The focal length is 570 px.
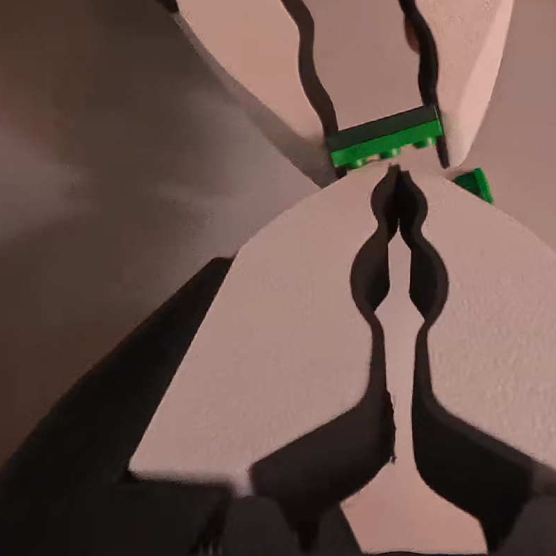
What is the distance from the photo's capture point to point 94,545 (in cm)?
6.6

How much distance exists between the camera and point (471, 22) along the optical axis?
0.110 meters

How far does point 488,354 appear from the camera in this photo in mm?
76

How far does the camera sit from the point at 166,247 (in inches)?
8.01

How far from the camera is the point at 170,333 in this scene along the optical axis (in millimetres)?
88

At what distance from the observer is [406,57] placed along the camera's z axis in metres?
0.229

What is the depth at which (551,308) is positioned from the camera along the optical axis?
80 millimetres

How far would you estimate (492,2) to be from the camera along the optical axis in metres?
0.107

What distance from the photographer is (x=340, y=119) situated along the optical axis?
0.723ft
